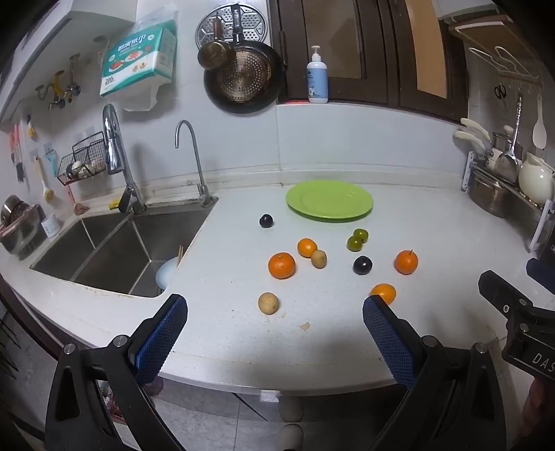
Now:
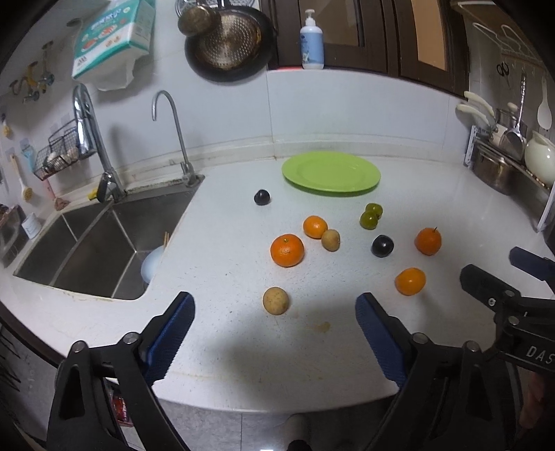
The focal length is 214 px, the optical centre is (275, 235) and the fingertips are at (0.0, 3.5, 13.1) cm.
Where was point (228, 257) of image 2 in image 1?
[233, 268]
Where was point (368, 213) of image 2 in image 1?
[355, 237]
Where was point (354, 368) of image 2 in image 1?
[326, 359]
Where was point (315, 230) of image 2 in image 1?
[306, 250]
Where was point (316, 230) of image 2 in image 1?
[307, 250]
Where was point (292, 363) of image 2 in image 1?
[277, 351]
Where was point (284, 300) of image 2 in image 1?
[274, 302]
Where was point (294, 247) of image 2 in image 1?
[287, 263]
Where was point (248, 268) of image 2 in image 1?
[249, 277]
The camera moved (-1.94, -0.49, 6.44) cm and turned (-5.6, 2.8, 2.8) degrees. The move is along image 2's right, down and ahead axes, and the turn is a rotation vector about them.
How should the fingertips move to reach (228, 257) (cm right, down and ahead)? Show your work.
Match in image 1: (233, 268)
Lens distortion: small
Corrected for the turn = (233, 268) rotated by (5.6, -2.8, -2.8) degrees = (224, 249)
Shift in y = 249 − 257 = -8 px, too small to triangulate
Depth by eye ≈ 28.8 cm
Right of the camera ≈ -6.5 cm
Down from the camera ≈ 3.1 cm
Offset = (right, down, depth) − fingertips = (-6.5, 3.1, 28.8) − (0.0, 3.5, 13.1) = (-6.5, -0.4, 15.7) cm
Is that point where the fingertips would close? no
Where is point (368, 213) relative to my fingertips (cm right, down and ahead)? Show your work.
Match in image 1: (355, 237)
Lens distortion: too large to triangulate
Depth by eye ≈ 29.8 cm
Right of the camera ≈ 14.1 cm
Down from the camera ≈ -3.2 cm
Offset = (right, down, depth) − fingertips = (14.1, -3.2, 29.8) − (0.0, 3.5, 13.1) = (14.1, -6.7, 16.7) cm
Is that point where the fingertips would close? no
